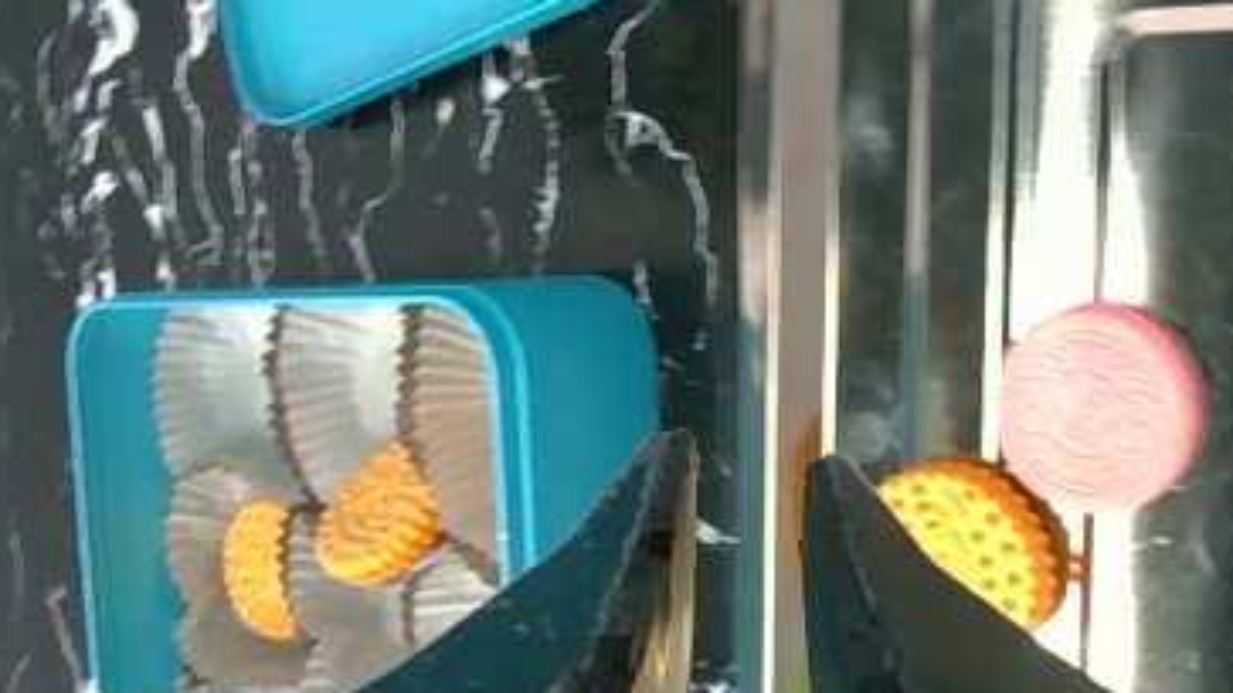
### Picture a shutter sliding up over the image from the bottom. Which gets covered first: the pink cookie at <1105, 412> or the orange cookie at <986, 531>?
The orange cookie

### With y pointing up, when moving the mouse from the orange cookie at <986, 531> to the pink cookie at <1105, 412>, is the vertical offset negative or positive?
Positive

